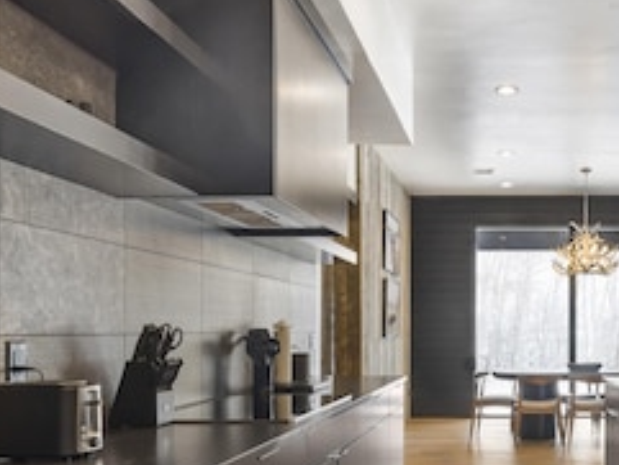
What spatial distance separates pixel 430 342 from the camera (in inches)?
386

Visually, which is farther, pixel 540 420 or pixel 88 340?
pixel 540 420

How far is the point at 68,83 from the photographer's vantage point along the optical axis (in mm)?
2596

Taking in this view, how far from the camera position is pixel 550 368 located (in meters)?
9.41

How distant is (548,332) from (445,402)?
1690 millimetres

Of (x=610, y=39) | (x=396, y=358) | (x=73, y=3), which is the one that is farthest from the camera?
(x=396, y=358)

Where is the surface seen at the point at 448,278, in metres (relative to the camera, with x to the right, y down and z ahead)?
(1.86, 0.61, 9.85)

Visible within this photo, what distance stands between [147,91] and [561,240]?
7.95m

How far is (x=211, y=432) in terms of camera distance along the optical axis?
247 centimetres

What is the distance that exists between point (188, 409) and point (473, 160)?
5416mm

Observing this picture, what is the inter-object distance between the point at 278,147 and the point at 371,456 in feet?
6.02

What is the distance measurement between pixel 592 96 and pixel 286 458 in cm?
421

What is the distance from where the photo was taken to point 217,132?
276 centimetres

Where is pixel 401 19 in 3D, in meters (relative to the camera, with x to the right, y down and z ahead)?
(0.56, -1.20, 4.40)

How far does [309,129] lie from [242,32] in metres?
0.48

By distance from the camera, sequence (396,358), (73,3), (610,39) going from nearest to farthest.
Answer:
(73,3) → (610,39) → (396,358)

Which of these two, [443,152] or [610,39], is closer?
[610,39]

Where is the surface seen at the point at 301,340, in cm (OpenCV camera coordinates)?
(-2, 67, 468)

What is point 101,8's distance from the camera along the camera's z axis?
235 centimetres

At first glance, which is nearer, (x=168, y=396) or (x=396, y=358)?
(x=168, y=396)

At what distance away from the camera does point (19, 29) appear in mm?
2409

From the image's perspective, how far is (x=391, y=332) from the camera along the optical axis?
8.14 metres

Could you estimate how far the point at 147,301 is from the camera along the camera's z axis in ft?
9.61
